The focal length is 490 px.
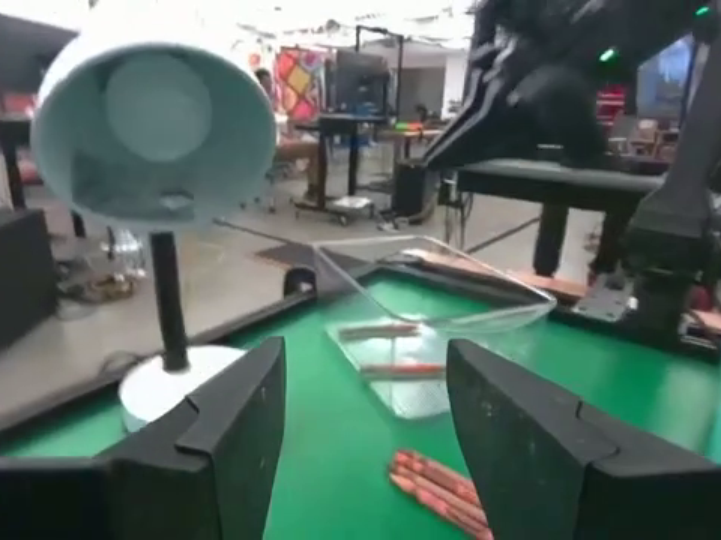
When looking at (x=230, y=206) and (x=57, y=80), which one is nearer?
(x=57, y=80)

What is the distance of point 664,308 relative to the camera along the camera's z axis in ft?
1.887

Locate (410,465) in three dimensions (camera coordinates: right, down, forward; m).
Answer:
(0.036, 0.143, 0.357)

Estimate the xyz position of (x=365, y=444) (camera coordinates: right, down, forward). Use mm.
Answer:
(3, 138, 384)

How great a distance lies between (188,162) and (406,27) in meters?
5.133

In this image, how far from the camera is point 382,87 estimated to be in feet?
14.158

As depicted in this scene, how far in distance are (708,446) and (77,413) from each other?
51.7cm

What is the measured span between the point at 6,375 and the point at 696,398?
2.334m

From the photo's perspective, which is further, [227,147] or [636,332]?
[636,332]

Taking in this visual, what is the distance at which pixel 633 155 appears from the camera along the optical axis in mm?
959

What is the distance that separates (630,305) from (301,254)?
3242mm

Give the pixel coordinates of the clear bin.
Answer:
(442, 306)

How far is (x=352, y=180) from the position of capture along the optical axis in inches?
178.68

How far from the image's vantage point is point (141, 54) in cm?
24.6

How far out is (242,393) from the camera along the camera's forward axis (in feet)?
0.243

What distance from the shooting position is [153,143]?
27.2 cm

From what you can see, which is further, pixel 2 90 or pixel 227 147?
pixel 2 90

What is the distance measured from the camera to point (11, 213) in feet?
7.312
